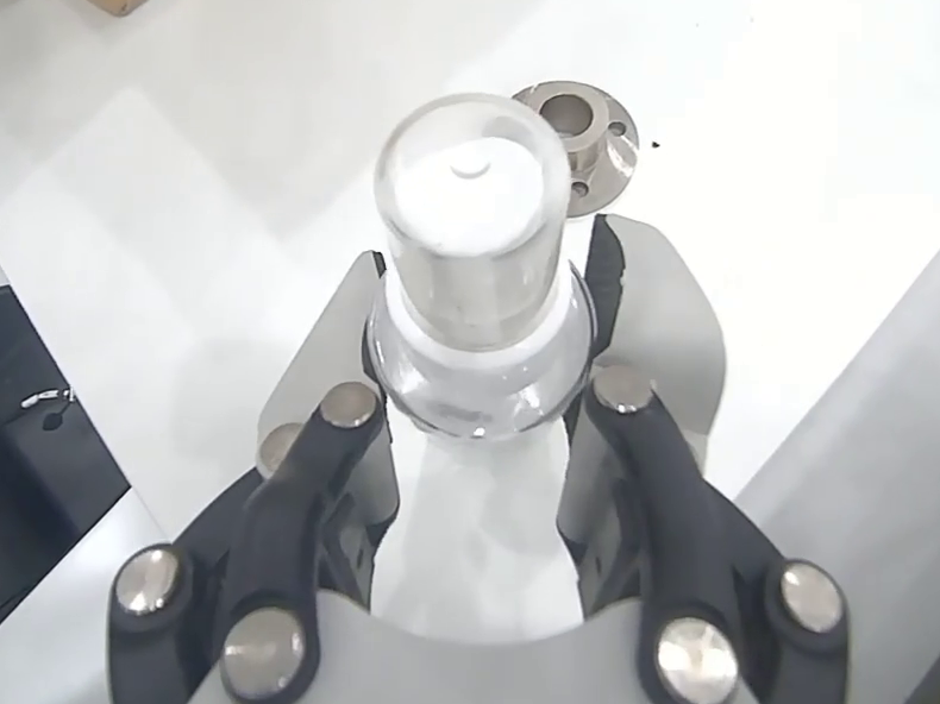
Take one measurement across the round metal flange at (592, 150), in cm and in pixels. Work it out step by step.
True size: about 4.5 cm
Edges: (561, 81), (615, 198)
Size in pixels = sqrt((615 - 561)^2 + (198 - 81)^2) = 129 px
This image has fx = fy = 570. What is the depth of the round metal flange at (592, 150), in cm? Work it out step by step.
Distance from the camera = focal length * true size / size in pixels = 570 * 4.5 / 129 = 19.9 cm
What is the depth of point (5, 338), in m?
0.583
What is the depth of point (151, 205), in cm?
22.0
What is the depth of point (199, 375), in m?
0.193
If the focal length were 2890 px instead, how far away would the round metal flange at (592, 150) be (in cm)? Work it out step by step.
Distance from the camera = focal length * true size / size in pixels = 2890 * 4.5 / 129 = 100.8 cm
